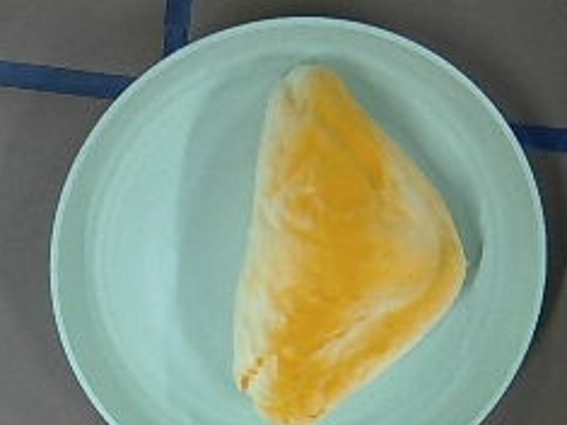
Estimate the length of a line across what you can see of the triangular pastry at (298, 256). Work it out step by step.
Real size: about 9.0 cm
Endpoints: (235, 311), (410, 159)
Apparent size = sqrt((410 - 235)^2 + (311 - 159)^2) = 232 px
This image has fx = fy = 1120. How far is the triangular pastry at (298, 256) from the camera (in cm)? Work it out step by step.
Distance from the camera = focal length * real size / apparent size = 1120 * 9.0 / 232 = 43.4 cm
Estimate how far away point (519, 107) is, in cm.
45.9
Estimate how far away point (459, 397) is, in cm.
47.2
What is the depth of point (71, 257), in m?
0.455
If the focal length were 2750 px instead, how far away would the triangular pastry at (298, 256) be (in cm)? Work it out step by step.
Distance from the camera = focal length * real size / apparent size = 2750 * 9.0 / 232 = 106.7 cm
